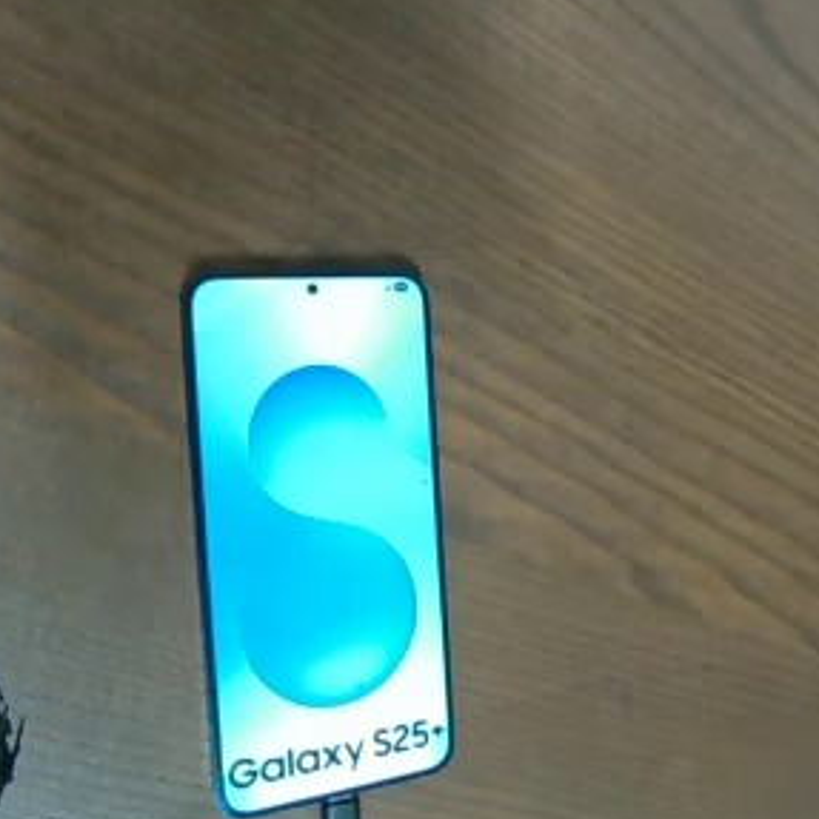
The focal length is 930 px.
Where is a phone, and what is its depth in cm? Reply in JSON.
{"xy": [309, 358], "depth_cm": 27.3}
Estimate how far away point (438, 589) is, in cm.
29.1
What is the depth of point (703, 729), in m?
0.35
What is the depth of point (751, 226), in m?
0.36
